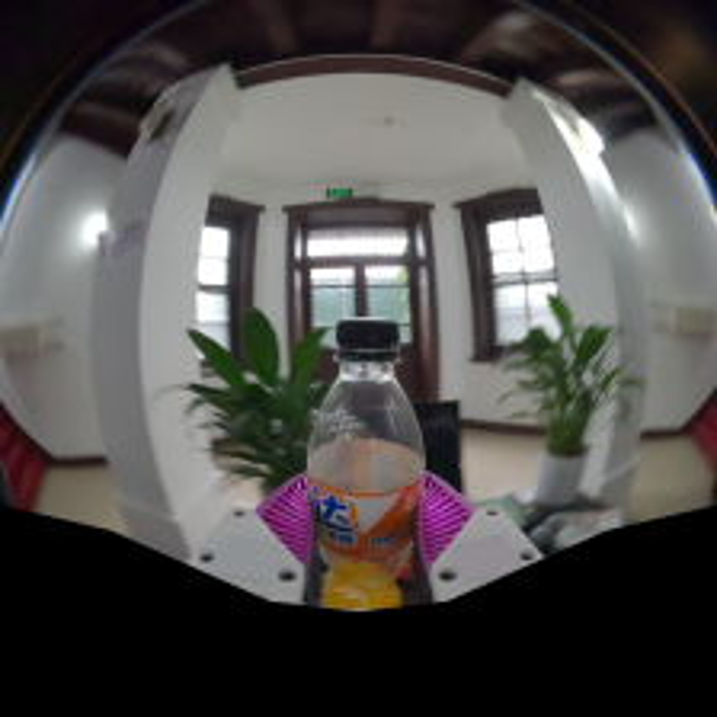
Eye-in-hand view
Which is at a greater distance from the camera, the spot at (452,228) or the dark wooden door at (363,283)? The dark wooden door at (363,283)
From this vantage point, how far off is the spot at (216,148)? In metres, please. 1.10 metres
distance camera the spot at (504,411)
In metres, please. 2.90 metres
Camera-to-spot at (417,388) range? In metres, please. 3.58 metres
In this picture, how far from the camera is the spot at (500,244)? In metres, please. 2.94 metres
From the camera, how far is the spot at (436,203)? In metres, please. 3.13 metres
